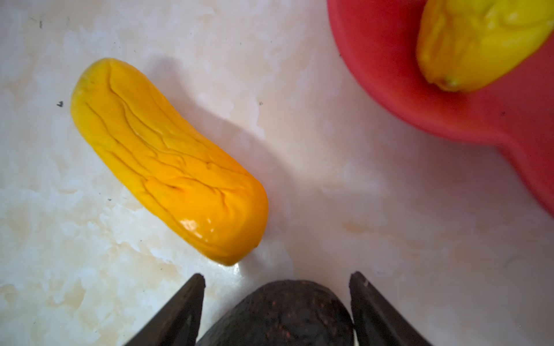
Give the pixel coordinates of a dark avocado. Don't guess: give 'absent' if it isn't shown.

(281, 315)

